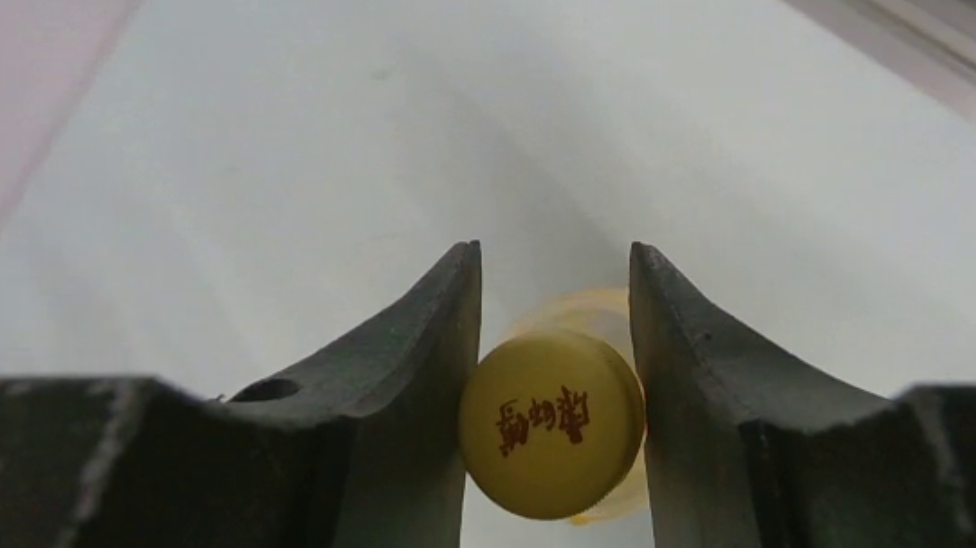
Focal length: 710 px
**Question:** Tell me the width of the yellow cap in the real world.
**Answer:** about 2.7 cm

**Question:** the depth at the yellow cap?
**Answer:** about 10.0 cm

